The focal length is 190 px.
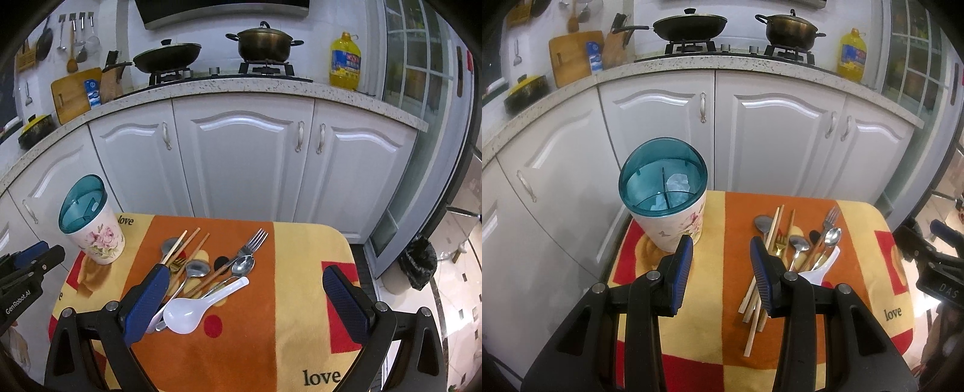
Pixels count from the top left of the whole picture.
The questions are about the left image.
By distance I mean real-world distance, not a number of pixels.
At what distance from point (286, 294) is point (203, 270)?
0.452 ft

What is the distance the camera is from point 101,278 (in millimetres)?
266

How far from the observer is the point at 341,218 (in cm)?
74.8

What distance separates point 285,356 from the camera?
0.622 ft

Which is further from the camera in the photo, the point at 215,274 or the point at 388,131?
the point at 388,131

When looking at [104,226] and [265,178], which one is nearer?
[104,226]

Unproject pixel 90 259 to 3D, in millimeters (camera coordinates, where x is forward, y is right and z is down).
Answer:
(294, -330, 98)

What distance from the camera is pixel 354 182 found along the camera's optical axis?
61.6 cm

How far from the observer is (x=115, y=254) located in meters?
0.30

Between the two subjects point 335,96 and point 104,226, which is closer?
point 104,226

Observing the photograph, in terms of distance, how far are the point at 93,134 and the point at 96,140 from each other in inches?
1.34

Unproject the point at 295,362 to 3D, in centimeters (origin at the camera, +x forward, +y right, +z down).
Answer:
(18.1, 7.0, 19.7)

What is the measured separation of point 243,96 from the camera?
463 millimetres

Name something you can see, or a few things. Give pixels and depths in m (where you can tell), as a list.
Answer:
- fork (252, 242): 0.332 m
- yellow oil bottle (345, 62)
- white ceramic spoon (193, 310): 0.231 m
- black bin bag (417, 261)

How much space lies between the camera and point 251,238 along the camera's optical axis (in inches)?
13.44

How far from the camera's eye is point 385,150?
496 millimetres

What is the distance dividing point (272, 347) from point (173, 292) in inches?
6.73

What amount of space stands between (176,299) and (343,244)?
0.31 meters
